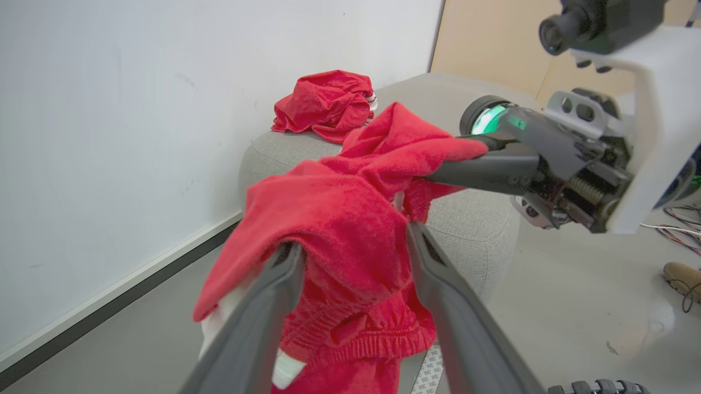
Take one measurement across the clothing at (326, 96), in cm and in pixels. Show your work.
True size ≈ 13.5 cm
Opposite edges: (319, 136), (332, 71)
Apparent size = sqrt((332 - 319)^2 + (136 - 71)^2) = 66 px
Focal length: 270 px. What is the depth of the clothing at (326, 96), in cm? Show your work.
Depth = focal length * true size / apparent size = 270 * 13.5 / 66 = 55.2 cm
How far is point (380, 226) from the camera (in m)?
0.100
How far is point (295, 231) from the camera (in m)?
0.090
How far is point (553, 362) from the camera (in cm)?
56.1
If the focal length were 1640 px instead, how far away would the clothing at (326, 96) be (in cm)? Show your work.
Depth = focal length * true size / apparent size = 1640 * 13.5 / 66 = 335.5 cm
